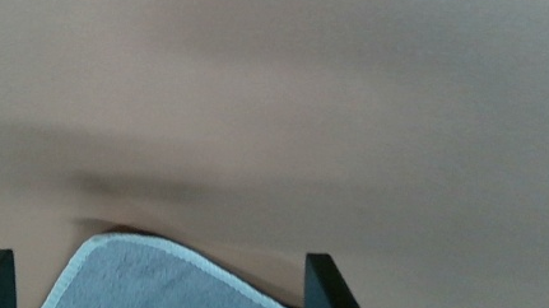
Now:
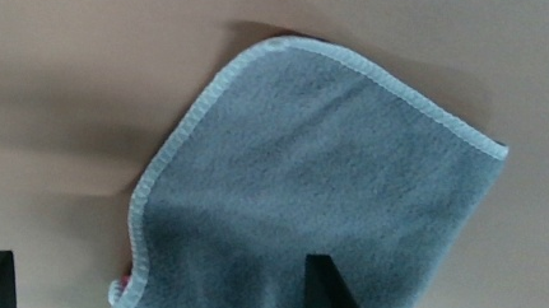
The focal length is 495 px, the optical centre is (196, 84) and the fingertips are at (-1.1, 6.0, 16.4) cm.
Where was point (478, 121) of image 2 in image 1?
[292, 302]
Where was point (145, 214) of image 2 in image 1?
out of view
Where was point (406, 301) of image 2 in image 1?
out of view
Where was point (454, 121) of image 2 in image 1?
[268, 302]
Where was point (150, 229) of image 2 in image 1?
out of view
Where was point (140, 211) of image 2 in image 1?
out of view
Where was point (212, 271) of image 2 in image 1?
out of view
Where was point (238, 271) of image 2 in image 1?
out of view
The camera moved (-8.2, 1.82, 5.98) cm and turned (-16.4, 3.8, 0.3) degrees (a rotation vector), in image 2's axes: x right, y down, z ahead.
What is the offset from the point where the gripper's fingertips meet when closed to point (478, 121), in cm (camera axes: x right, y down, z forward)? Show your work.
Match in image 1: (292, 302)
Lens distortion: small
With the camera's turn undone = (292, 302) rotated by (16.4, -3.8, -0.3) degrees = (253, 146)
Parallax in x = 253 − 478 = -225 px
Pixels from centre = 253 − 196 = 57 px
Depth = (focal length × move right − pixels from centre × move ahead) ÷ parallax = (495 × (-8.2) − 57 × 5.98) ÷ (-225) = (-4059 − 340.86) ÷ (-225) = -4399.86 ÷ (-225) = 19.6 cm
Right of the camera = (x − centre x) × depth ÷ focal length = (478 − 196) × 19.6 ÷ 495 = 11.2 cm
Down from the camera = (y − centre y) × depth ÷ focal length = (121 − 84) × 19.6 ÷ 495 = 1.5 cm
From the fingertips = (right, down, depth) − fingertips = (11.2, 1.5, 19.6) − (-1.1, 6.0, 16.4) = (12.3, -4.5, 3.2) cm
Would the fingertips close on that exact spot? no
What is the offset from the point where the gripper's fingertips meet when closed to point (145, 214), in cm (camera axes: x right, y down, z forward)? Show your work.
Match in image 1: out of view, so can't triangulate
Estimated depth ≈ 20.7 cm
Right of the camera = (x − centre x) × depth ÷ focal length = (145 − 196) × 20.7 ÷ 495 = -2.1 cm
Down from the camera = (y − centre y) × depth ÷ focal length = (214 − 84) × 20.7 ÷ 495 = 5.4 cm
From the fingertips = (right, down, depth) − fingertips = (-2.1, 5.4, 20.7) − (-1.1, 6.0, 16.4) = (-1.0, -0.6, 4.3) cm
Would the fingertips close on that exact spot? no
